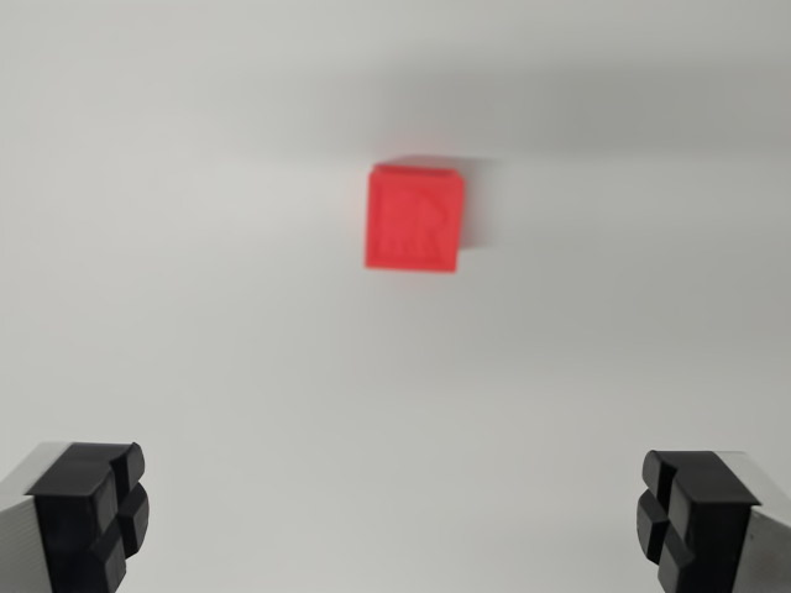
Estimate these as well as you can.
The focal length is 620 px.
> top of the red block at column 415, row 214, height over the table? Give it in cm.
It reaches 5.1 cm.
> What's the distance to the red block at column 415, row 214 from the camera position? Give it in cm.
Roughly 35.5 cm.
